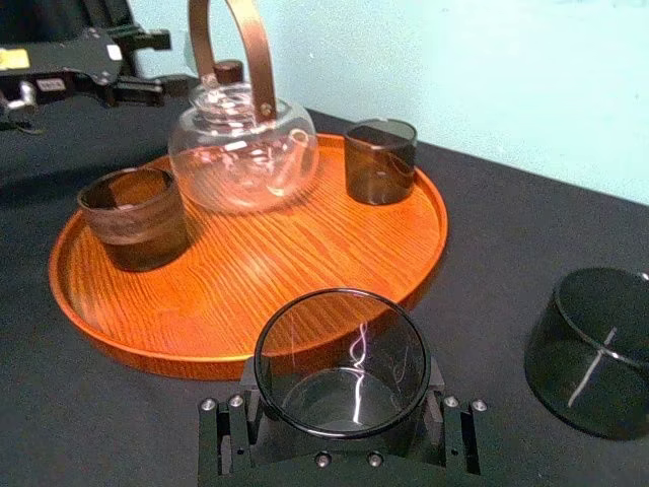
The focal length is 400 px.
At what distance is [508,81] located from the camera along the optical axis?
40.7cm

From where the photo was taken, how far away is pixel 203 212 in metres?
0.38

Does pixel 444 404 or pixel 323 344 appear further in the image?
pixel 323 344

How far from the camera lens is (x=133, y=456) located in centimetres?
20.2

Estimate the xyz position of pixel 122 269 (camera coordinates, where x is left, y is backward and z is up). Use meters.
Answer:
(0.160, -0.312, -0.015)

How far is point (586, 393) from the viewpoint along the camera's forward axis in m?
0.19

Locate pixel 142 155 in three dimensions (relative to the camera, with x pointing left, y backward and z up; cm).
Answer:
(23.6, -50.9, 12.0)

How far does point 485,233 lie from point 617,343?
0.14 m

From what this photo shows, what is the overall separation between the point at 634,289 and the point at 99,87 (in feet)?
1.35

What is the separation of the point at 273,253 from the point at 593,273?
8.65 inches

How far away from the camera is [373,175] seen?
1.178 ft

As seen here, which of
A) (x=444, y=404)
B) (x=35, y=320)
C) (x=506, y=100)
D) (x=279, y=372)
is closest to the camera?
(x=444, y=404)

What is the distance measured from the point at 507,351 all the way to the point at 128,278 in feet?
0.90

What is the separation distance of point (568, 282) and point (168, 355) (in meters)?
0.22

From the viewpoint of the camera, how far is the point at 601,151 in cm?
37.9

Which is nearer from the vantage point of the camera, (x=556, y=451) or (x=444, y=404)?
(x=444, y=404)

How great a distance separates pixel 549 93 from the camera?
38.7 cm

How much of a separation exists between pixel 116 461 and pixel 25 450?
5.1 centimetres

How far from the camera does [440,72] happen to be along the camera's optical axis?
0.46 m

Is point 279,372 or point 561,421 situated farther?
point 561,421

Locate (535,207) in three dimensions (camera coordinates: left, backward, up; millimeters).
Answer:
(-194, -368, 39)

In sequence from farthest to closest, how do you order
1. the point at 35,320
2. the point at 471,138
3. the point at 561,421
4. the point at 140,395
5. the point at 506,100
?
the point at 471,138
the point at 506,100
the point at 35,320
the point at 140,395
the point at 561,421

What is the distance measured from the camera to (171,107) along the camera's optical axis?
0.66 metres
